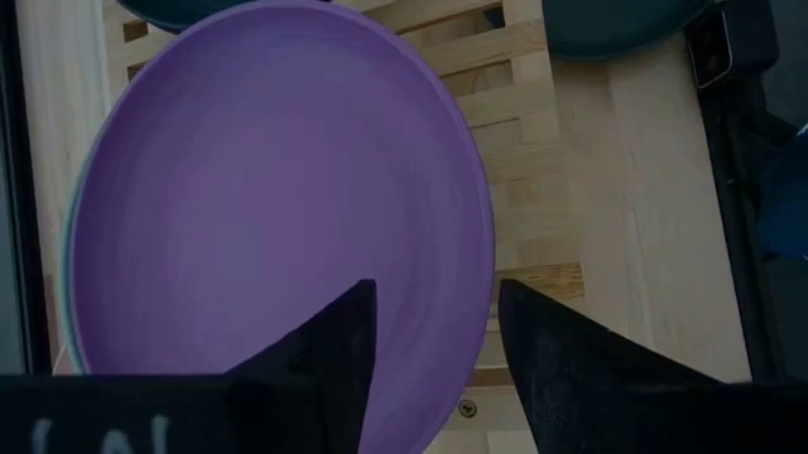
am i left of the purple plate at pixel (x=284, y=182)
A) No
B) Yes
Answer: A
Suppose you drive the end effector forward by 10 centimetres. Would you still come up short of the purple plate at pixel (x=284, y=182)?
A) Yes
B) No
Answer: B
